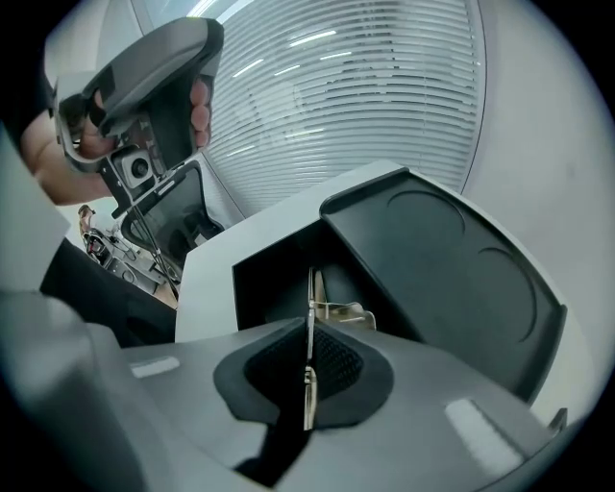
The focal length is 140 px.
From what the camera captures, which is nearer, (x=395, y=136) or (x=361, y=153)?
(x=395, y=136)

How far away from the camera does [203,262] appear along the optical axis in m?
0.258

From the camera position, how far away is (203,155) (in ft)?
2.084

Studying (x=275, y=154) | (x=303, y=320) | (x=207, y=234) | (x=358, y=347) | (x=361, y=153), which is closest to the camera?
(x=358, y=347)

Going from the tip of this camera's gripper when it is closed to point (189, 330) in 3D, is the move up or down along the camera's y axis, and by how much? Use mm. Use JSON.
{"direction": "down", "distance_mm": 81}

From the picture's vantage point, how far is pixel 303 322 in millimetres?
95

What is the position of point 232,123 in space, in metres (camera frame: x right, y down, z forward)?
(-0.341, -0.545, 0.494)

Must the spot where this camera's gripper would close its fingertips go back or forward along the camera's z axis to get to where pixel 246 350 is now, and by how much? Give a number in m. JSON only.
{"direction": "back", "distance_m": 0.050}

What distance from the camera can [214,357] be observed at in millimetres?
46

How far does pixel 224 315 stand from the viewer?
17.6 cm

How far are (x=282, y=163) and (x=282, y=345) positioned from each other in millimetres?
624

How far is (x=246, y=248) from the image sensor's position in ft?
0.826

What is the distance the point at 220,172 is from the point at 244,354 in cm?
92.8

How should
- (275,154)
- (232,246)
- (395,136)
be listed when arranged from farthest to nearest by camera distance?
1. (275,154)
2. (395,136)
3. (232,246)

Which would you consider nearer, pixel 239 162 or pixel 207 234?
pixel 239 162

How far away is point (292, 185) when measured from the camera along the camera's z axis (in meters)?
0.621

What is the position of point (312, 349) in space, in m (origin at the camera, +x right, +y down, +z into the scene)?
(0.004, 0.078, 0.095)

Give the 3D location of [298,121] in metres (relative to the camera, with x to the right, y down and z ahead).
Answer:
(-0.034, -0.432, 0.419)

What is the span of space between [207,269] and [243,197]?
642 millimetres

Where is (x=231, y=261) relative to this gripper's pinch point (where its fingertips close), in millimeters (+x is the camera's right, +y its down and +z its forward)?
(-129, -23, 133)

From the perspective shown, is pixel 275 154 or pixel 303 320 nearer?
pixel 303 320

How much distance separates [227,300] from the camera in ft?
0.628

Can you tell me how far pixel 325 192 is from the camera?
0.986 ft

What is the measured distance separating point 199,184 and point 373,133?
0.859 meters

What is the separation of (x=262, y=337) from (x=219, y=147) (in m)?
0.879

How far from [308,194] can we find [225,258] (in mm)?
217

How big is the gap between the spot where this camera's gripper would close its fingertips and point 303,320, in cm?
1.0
